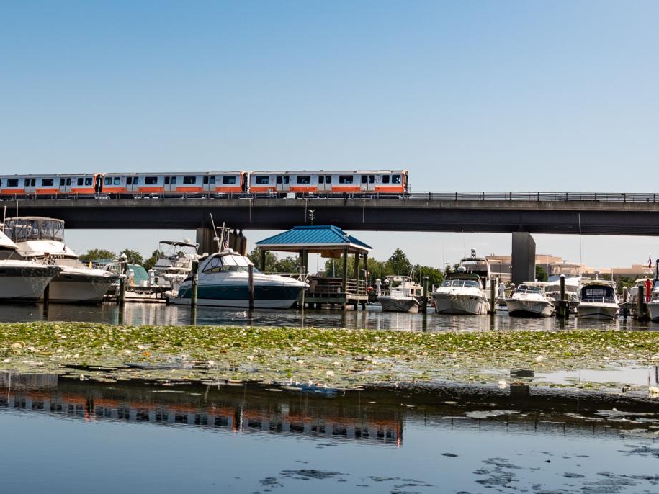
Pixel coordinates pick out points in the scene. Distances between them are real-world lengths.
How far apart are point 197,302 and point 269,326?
103 ft

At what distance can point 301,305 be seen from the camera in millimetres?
66184

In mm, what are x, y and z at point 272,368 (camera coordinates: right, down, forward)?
(-1029, 2147, 17863)

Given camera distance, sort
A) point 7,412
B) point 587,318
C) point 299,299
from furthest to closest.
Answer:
point 587,318, point 299,299, point 7,412

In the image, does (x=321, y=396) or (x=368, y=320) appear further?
(x=368, y=320)

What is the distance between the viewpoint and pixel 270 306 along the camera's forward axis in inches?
2646

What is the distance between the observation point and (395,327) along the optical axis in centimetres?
4590

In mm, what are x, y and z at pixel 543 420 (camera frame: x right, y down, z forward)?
(2586, 2130, 12920)

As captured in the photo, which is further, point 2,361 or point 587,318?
point 587,318

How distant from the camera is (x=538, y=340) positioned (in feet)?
98.9

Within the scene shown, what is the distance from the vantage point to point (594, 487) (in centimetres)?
883

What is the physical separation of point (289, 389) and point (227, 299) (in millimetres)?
50296

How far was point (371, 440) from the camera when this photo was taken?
35.2ft

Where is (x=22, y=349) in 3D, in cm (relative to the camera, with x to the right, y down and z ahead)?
(-597, 202, 1898)

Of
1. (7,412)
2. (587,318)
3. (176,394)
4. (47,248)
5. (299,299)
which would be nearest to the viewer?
(7,412)

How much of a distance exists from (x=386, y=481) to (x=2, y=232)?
164 feet

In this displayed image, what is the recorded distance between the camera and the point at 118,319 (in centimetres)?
4472

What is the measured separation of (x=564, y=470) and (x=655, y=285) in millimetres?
61024

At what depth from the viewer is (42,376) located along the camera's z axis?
598 inches

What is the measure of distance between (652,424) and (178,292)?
59.1 metres

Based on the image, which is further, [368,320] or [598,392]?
[368,320]

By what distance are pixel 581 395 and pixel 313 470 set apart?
8.13 meters

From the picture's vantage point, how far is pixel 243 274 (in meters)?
64.9
